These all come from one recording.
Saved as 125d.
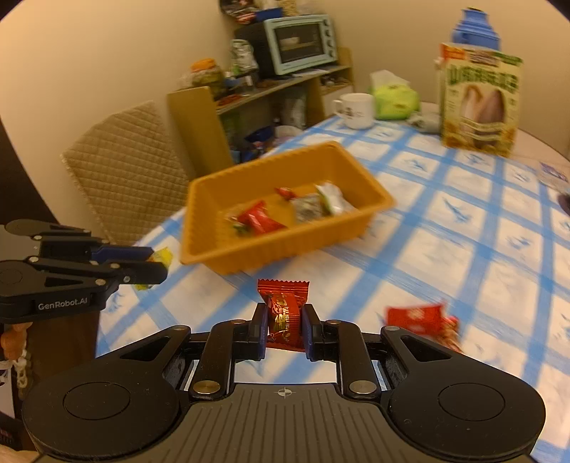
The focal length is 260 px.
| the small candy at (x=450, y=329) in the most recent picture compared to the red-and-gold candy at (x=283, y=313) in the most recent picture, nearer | The red-and-gold candy. |
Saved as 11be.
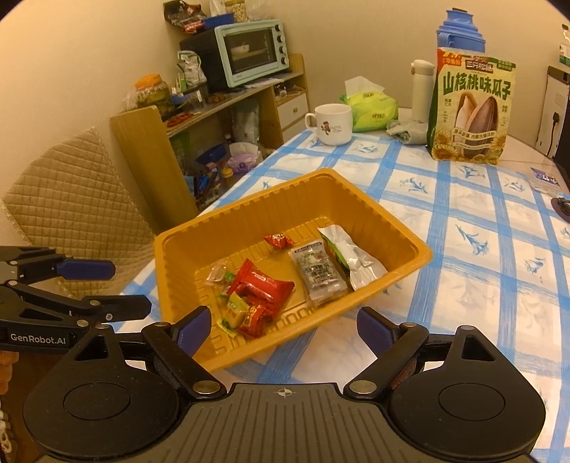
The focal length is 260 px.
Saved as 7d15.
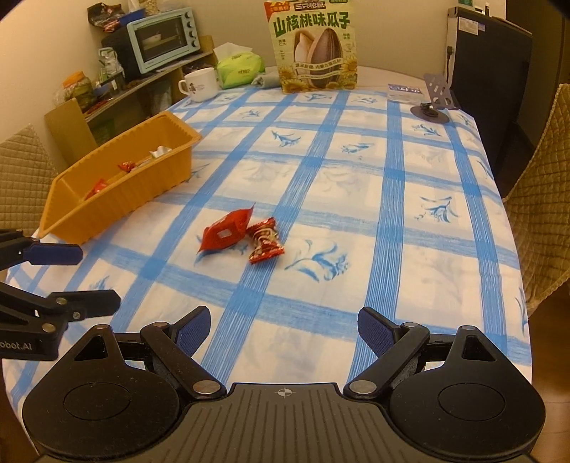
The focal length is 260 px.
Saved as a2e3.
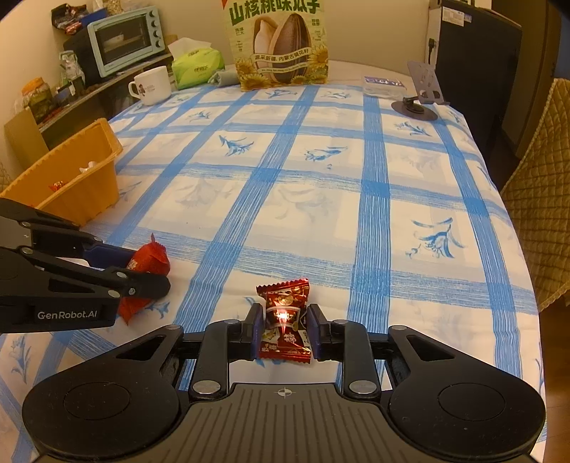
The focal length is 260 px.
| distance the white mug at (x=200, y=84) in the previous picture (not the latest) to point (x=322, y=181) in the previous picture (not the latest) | 49.4 cm. |
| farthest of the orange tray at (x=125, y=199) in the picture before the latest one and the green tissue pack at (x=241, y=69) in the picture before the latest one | The green tissue pack. |
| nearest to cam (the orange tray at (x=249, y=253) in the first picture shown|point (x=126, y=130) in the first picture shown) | The orange tray at (x=249, y=253) in the first picture shown. |
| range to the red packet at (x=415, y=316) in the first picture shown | 23.3 cm. |
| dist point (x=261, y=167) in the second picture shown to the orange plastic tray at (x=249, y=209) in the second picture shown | 21.9 cm. |
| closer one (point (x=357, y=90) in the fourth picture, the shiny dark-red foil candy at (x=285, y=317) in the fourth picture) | The shiny dark-red foil candy at (x=285, y=317) in the fourth picture. |
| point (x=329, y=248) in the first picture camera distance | 35.7 cm. |
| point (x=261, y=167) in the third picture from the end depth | 54.2 cm. |
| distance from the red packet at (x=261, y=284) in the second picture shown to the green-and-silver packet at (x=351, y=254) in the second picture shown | 11.0 cm. |
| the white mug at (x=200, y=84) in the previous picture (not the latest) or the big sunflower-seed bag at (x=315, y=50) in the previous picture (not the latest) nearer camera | The big sunflower-seed bag. |
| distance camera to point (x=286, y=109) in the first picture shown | 129.6 cm. |
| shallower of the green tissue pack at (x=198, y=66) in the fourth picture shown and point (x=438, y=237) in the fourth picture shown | Point (x=438, y=237) in the fourth picture shown. |
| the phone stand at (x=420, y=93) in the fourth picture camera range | 33.5 cm. |
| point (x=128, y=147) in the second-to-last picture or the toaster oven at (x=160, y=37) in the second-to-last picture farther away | The toaster oven at (x=160, y=37) in the second-to-last picture. |
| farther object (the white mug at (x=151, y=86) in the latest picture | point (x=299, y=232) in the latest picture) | The white mug at (x=151, y=86) in the latest picture. |
